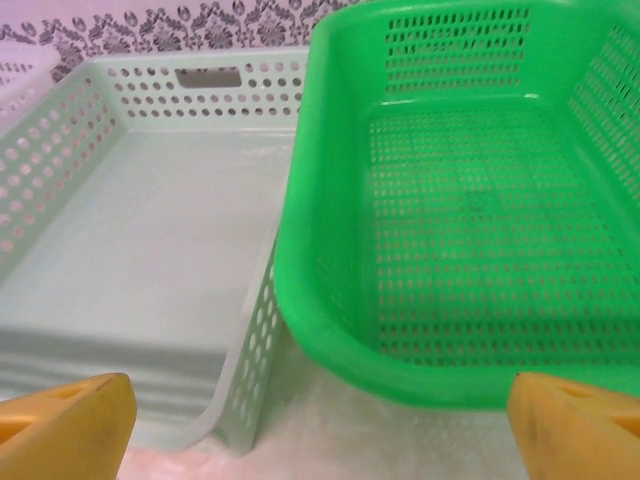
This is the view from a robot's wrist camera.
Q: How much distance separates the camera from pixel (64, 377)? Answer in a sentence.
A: Measured from the camera, pixel (64, 377) is 25.3 centimetres away.
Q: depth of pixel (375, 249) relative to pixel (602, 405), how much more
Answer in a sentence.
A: Along the optical axis, pixel (375, 249) is offset behind pixel (602, 405) by 22.1 centimetres.
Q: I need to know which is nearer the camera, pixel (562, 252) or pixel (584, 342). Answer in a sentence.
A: Depth-wise, of pixel (562, 252) and pixel (584, 342), the nearer is pixel (584, 342).
